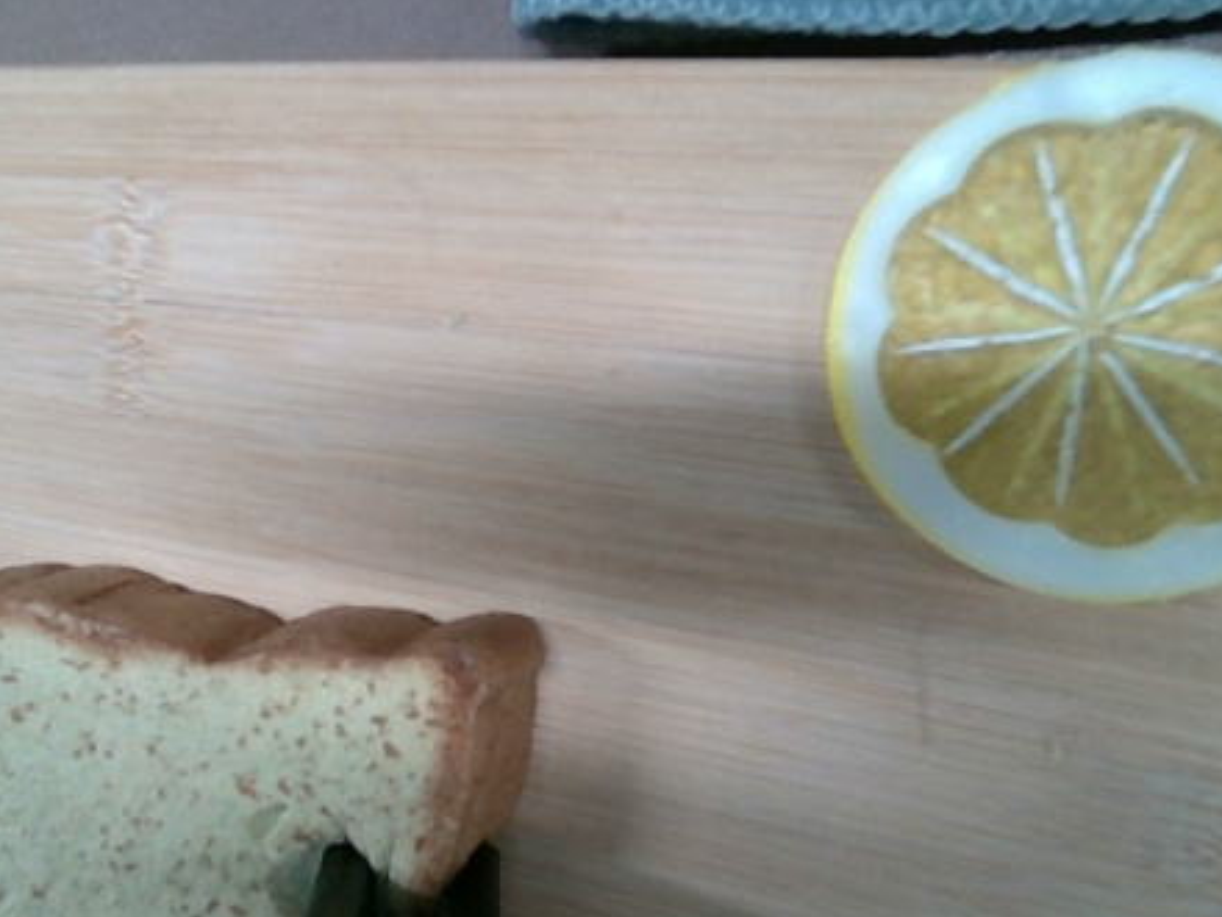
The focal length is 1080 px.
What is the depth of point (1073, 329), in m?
0.12
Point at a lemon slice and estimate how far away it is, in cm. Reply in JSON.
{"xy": [1098, 332], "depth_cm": 11.6}
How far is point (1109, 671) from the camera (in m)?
0.12
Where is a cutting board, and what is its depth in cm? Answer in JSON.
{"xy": [442, 340], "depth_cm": 15.0}
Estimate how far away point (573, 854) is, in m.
0.15
